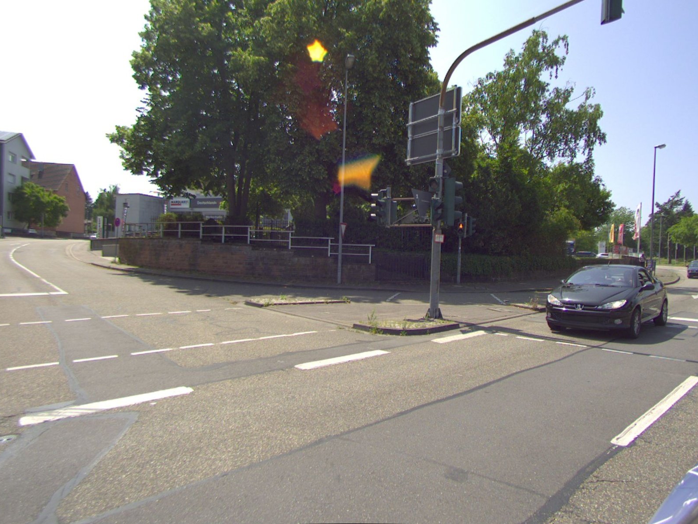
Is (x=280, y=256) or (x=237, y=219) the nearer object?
(x=280, y=256)

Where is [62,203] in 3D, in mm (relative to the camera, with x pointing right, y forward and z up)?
(-45863, 70003, 9095)

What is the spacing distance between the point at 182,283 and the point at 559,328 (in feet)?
49.6

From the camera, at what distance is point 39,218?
6571 centimetres

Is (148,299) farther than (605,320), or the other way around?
(148,299)

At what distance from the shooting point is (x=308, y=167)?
21.4 metres

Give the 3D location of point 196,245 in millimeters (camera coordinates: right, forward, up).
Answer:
(-8030, 22979, 866)

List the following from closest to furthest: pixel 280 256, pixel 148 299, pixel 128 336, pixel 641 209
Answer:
1. pixel 128 336
2. pixel 148 299
3. pixel 280 256
4. pixel 641 209

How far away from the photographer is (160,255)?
24.6 meters

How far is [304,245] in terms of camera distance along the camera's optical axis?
81.5 feet

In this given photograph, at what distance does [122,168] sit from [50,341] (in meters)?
23.3

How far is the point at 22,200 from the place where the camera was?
6458cm

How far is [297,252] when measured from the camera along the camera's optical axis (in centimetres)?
2424

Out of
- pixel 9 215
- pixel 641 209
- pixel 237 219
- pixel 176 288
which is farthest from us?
pixel 9 215

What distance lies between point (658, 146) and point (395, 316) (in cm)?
3458

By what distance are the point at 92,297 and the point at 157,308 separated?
10.3ft

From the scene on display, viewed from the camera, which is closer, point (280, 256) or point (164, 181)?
point (280, 256)

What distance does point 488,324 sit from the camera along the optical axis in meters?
9.77

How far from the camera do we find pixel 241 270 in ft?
71.7

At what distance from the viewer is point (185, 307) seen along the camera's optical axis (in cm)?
1187

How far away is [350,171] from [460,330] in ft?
45.7

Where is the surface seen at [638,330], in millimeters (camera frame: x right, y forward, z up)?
(5515, 8167, -1253)

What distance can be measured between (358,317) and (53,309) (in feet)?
24.9
